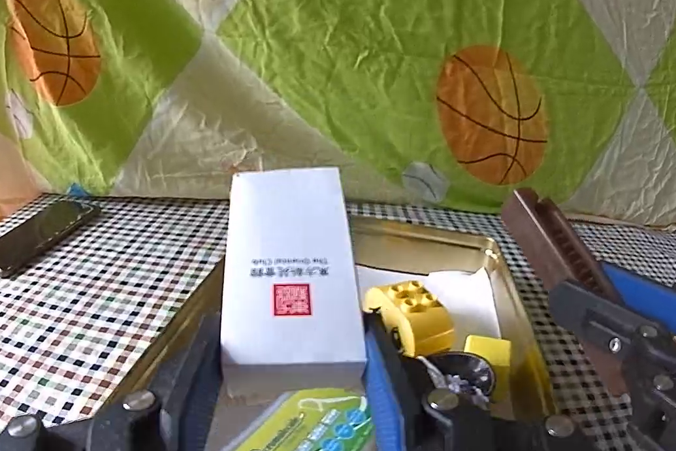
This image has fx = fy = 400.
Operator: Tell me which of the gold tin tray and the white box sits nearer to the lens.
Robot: The white box, by the look of it.
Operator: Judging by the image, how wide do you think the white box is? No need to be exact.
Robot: Close to 4 cm.
